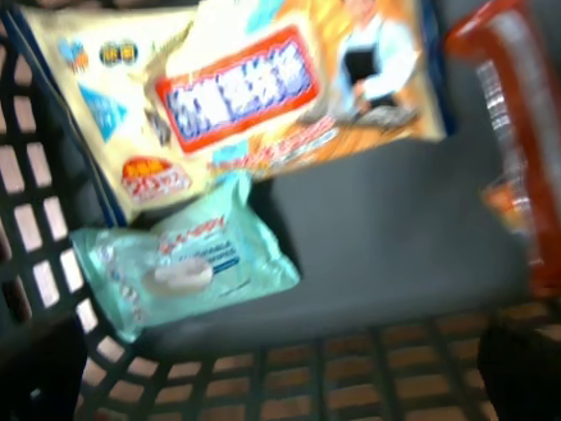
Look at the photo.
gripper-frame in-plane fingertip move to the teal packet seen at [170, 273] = 0.065 m left; 0.085 m down.
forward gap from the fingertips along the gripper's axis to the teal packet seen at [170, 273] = 0.136 m.
